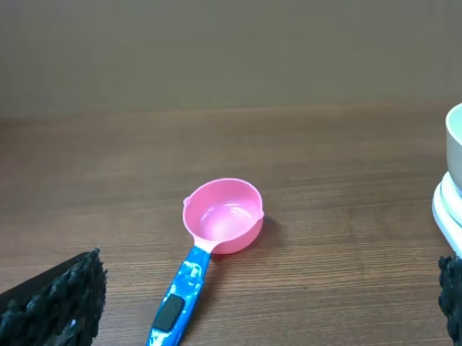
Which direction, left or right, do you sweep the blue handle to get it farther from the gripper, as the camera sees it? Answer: Left
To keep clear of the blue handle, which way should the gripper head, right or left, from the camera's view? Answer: Right
